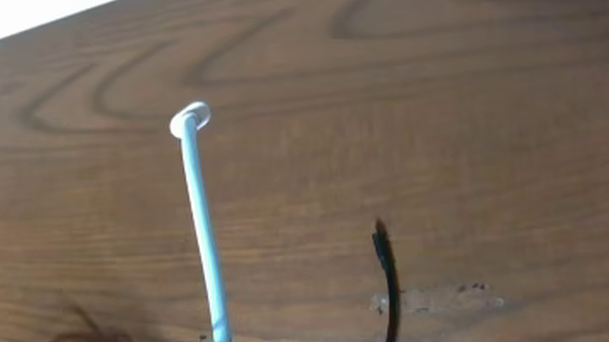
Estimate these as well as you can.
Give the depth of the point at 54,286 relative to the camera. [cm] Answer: Around 47.1 centimetres.
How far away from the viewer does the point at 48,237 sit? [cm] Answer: Depth: 49.0 centimetres.
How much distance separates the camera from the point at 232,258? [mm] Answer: The depth is 424 millimetres.
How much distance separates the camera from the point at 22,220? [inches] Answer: Close to 19.9 inches.
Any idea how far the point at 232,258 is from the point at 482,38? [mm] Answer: I get 239 millimetres.
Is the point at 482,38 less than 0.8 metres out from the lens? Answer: yes
